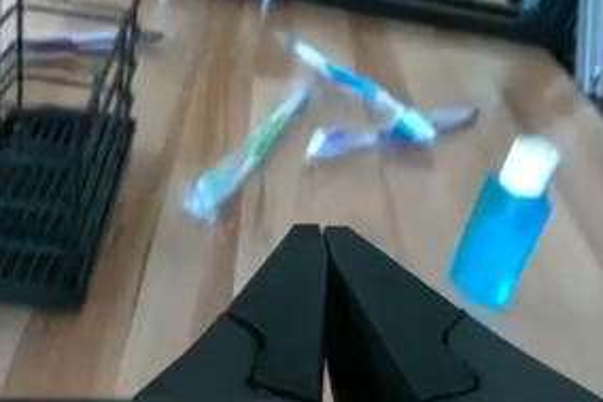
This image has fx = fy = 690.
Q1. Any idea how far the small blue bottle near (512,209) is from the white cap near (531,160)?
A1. 1.1 inches or so.

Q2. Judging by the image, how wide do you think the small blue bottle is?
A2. Around 1.3 inches, I'd say.

